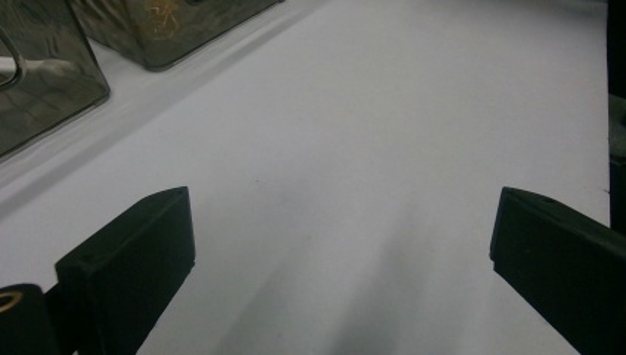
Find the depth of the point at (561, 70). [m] 0.261
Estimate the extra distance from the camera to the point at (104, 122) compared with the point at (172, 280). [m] 0.103
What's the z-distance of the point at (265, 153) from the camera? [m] 0.176
